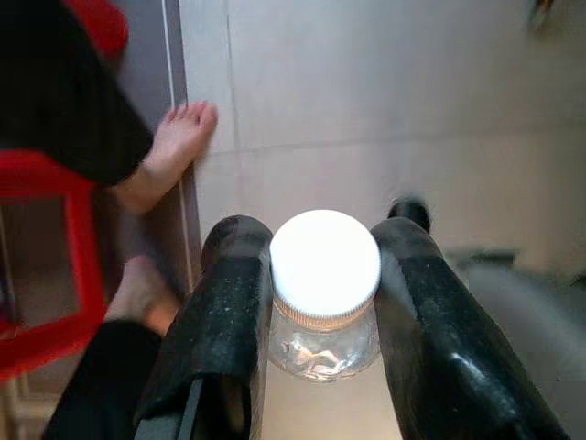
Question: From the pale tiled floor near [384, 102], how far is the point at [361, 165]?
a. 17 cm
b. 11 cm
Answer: b

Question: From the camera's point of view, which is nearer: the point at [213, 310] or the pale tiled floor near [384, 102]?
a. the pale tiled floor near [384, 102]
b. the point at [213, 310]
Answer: b

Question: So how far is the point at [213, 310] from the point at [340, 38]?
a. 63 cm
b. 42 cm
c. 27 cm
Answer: a

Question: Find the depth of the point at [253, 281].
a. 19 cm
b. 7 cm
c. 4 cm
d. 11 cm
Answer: b

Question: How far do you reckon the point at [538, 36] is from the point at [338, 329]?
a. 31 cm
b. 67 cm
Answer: b

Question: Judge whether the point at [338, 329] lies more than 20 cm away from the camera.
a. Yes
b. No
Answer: b

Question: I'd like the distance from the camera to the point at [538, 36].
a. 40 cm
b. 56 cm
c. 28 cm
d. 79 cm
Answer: b

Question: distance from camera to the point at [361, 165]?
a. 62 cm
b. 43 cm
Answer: a

